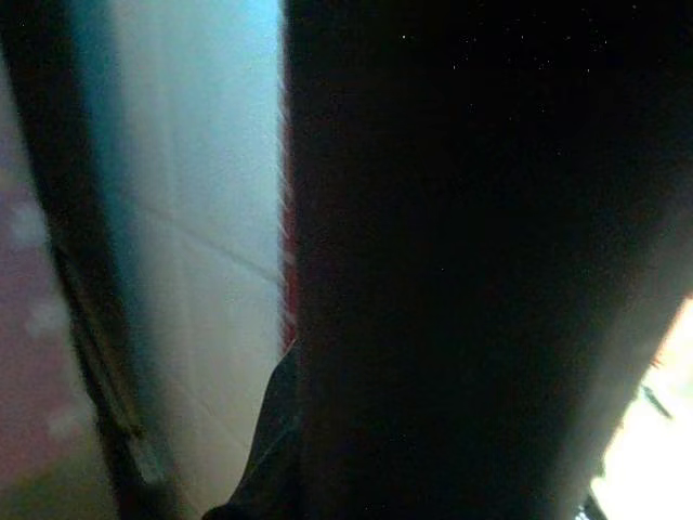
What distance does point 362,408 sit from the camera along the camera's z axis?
69 millimetres

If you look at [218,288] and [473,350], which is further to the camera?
[218,288]

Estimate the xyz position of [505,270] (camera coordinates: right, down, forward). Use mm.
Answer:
(23, 2, 64)

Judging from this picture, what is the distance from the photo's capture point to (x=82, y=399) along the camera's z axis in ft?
1.693

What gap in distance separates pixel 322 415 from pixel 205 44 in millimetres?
271

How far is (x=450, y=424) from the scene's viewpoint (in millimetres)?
68

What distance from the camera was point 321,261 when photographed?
66mm

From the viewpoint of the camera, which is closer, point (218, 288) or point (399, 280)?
point (399, 280)

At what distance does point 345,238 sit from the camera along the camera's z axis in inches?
2.58

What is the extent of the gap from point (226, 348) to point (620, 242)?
349 mm

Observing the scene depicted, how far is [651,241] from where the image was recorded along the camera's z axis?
62 millimetres

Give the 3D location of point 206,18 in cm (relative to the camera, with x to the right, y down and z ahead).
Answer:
(-8.4, -14.3, 26.8)

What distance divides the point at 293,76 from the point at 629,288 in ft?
0.191

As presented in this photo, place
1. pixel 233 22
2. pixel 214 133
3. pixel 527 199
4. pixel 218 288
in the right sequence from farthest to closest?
1. pixel 218 288
2. pixel 214 133
3. pixel 233 22
4. pixel 527 199

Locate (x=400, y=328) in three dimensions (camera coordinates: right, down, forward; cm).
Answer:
(0.8, 1.1, 6.7)

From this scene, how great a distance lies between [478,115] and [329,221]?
0.025m

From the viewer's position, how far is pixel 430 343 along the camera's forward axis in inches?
2.62

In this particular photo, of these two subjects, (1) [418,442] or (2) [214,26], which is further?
(2) [214,26]

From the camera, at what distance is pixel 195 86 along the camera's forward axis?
0.975 ft

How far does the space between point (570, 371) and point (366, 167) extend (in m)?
0.044

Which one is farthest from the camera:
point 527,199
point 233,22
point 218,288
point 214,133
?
point 218,288

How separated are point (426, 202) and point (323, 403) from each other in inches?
1.40

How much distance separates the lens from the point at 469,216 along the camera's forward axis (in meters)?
0.063
